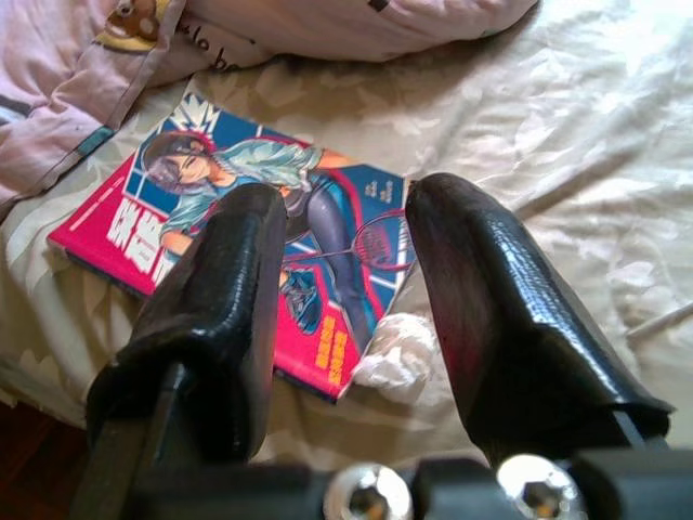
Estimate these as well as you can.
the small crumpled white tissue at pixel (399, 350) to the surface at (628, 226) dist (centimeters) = 18.4
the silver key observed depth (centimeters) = Not found
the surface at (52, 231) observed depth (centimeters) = 27.1
